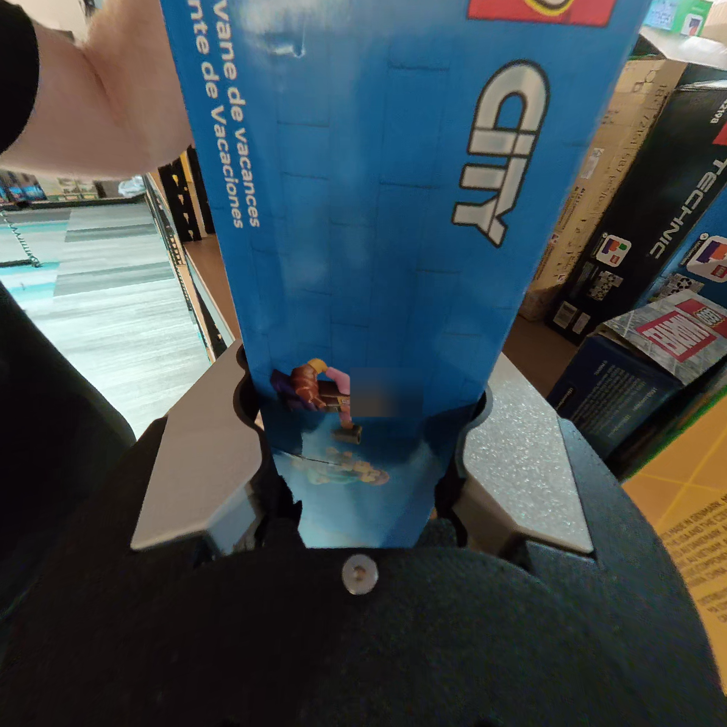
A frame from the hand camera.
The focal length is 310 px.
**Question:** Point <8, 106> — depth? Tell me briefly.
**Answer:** About 23.0 centimeters from the camera.

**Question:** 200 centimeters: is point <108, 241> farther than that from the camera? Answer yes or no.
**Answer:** yes

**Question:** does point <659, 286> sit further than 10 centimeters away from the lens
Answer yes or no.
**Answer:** yes

